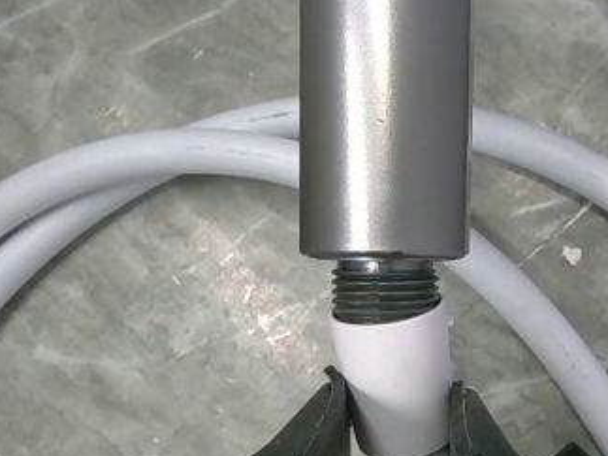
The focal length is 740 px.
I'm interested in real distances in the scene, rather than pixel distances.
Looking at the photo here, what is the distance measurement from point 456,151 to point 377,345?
3.7 centimetres

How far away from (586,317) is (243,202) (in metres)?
0.120

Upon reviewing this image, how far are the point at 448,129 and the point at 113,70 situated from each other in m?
0.179

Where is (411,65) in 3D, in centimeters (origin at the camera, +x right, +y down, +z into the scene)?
(1.8, -2.7, 12.4)

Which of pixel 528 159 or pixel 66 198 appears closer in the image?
pixel 528 159

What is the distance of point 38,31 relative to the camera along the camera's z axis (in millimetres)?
286

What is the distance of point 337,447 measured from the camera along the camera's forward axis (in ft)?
0.385

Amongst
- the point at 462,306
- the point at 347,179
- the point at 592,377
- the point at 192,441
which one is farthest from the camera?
the point at 192,441

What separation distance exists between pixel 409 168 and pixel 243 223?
14.0 centimetres

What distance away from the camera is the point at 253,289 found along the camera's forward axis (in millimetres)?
257

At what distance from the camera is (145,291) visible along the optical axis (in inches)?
10.53

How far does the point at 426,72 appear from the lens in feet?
0.408

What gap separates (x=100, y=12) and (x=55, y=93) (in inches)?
1.27

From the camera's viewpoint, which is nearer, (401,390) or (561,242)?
(401,390)

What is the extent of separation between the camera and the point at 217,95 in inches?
10.47

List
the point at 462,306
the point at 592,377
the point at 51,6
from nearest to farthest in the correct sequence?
1. the point at 592,377
2. the point at 462,306
3. the point at 51,6

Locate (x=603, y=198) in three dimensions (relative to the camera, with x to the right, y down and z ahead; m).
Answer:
(0.091, -0.010, 0.217)

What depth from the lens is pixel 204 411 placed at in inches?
10.15

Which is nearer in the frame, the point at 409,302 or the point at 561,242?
the point at 409,302

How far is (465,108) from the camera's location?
0.422 feet

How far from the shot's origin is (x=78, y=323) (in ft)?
0.898

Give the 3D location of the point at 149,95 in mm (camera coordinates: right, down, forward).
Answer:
(-52, -45, 273)

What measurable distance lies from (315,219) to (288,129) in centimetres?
11.9
